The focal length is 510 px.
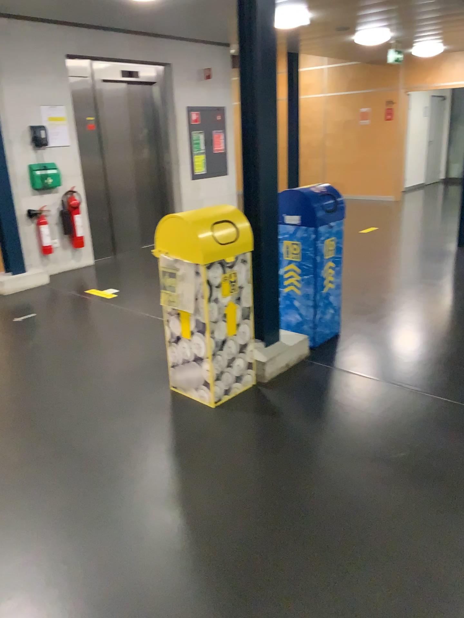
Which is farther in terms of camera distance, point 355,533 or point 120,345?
point 120,345

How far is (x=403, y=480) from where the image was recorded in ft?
7.18

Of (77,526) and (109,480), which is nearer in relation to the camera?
(77,526)

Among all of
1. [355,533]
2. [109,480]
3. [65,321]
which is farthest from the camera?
[65,321]

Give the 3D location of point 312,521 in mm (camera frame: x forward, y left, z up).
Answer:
(1981, -311, -845)

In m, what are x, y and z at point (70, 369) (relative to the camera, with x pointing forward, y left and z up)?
(3.38, 1.06, -0.44)

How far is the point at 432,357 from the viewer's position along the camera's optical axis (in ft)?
10.9

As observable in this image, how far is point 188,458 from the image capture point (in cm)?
240

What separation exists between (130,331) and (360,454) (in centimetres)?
218

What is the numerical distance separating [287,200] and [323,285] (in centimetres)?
61

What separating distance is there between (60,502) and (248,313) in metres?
1.40

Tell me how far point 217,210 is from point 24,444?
60.6 inches

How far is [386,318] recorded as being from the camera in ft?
13.1

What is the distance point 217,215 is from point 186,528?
5.00ft

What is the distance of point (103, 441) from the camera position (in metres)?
2.56

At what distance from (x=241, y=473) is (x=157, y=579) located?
25.0 inches

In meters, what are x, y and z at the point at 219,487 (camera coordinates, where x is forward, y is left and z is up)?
(2.20, 0.05, -0.79)

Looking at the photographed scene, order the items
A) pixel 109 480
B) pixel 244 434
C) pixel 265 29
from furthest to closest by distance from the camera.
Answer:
pixel 265 29, pixel 244 434, pixel 109 480

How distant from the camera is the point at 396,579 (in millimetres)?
1711

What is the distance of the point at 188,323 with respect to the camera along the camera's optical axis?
9.22ft

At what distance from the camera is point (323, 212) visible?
333 cm

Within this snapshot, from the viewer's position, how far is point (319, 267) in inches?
135

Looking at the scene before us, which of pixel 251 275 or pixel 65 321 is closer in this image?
pixel 251 275
